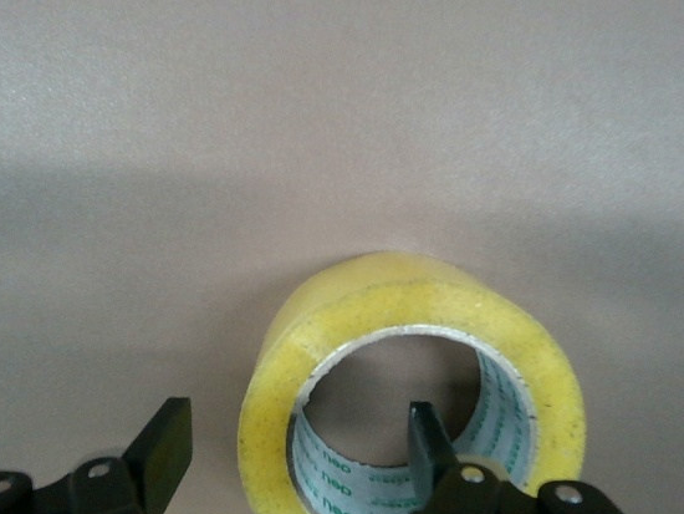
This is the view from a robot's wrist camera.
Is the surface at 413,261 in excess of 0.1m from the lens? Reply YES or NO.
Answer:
YES
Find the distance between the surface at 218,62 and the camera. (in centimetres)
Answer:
17.4
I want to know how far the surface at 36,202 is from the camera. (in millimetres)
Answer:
179
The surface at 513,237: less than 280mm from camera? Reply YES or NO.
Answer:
YES
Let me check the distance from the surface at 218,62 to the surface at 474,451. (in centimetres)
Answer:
17.2
